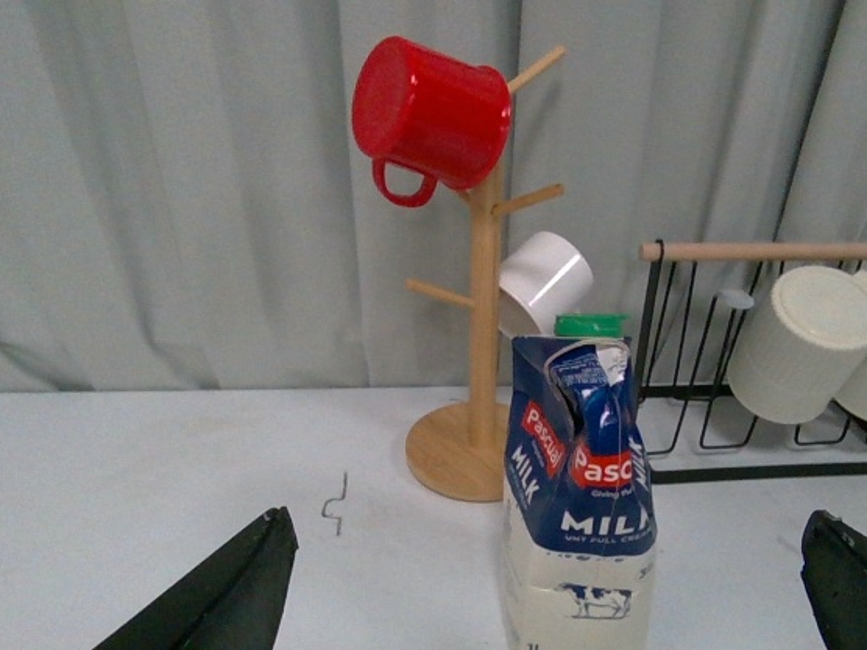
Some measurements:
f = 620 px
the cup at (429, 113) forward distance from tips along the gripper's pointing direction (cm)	28
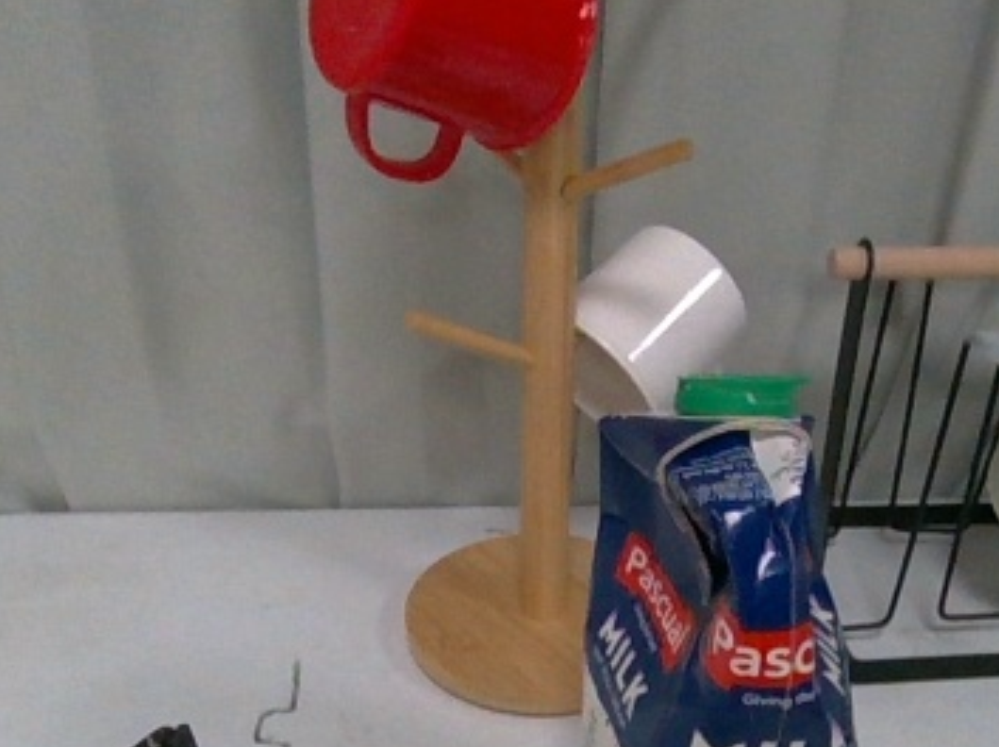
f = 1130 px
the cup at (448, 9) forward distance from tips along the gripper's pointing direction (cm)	28
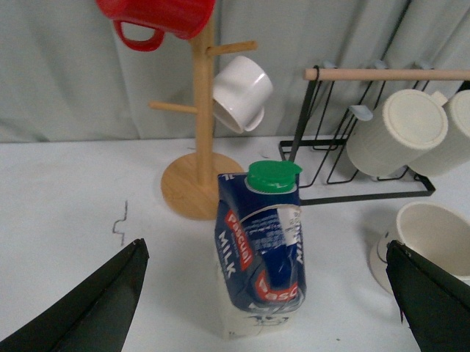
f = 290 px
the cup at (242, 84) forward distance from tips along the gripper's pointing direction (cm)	27
